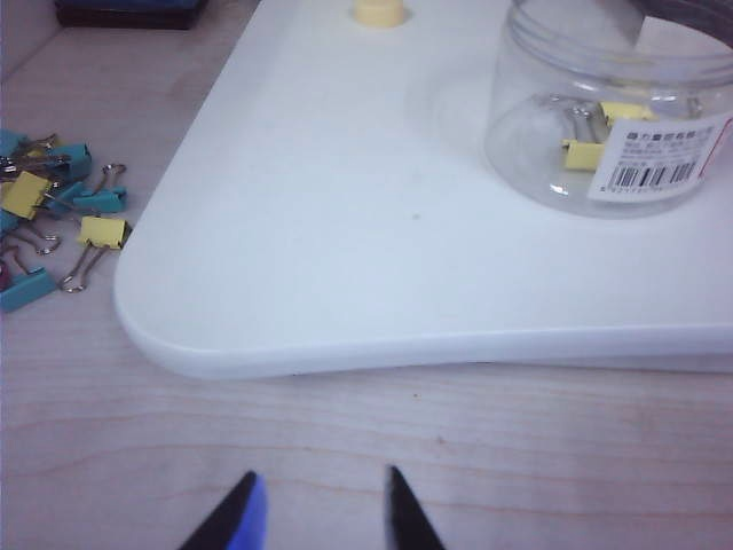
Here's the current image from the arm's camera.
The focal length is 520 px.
Q1. Is the box at 540,69 left or right of the robot hand? Format: JSON
A1. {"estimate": "right"}

Q2. How far should I advance the hand so its fingertips are level with the box at 540,69? (Unit: meters) Format: JSON
A2. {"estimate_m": 0.14}

Q3. Camera frame question: should the TCP go up or down to point at the box at 540,69? Format: JSON
A3. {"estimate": "up"}

